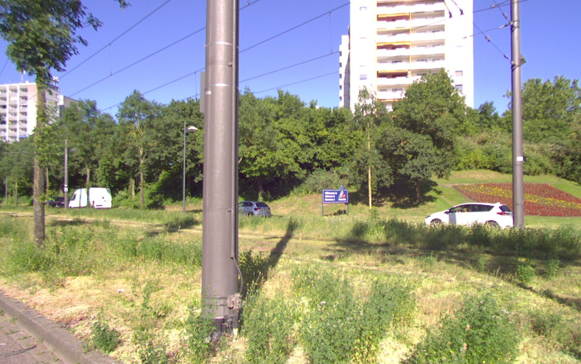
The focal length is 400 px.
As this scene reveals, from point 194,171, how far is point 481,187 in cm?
2985

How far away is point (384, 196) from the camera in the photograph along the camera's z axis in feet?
113

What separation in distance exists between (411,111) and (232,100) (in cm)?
2676

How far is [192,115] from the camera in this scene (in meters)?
45.3

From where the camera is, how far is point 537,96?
57.3m

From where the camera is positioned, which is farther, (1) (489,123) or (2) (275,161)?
(1) (489,123)

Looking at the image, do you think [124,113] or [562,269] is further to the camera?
[124,113]

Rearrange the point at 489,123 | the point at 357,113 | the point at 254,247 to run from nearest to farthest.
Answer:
the point at 254,247, the point at 357,113, the point at 489,123

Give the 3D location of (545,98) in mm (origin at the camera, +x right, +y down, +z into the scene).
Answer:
(37100, -11772, 56646)

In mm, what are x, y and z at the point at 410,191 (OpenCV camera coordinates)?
(10526, 810, 34408)

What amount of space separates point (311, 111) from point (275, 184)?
8.97m

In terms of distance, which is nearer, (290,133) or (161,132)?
(161,132)

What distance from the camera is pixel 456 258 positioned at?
8.31m

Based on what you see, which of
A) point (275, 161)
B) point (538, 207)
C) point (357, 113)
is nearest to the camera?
point (357, 113)

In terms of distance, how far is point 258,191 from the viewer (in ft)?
139

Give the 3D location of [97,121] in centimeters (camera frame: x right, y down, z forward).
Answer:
(-1729, -520, 3621)

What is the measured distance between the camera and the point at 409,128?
29.4m

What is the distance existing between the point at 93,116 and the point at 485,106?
42975mm

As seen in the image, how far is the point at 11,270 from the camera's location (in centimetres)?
652

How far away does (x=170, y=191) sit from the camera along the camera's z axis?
5480 centimetres

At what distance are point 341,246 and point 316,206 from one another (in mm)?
25439

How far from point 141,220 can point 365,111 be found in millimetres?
12934

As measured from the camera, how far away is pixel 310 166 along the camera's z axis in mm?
41576
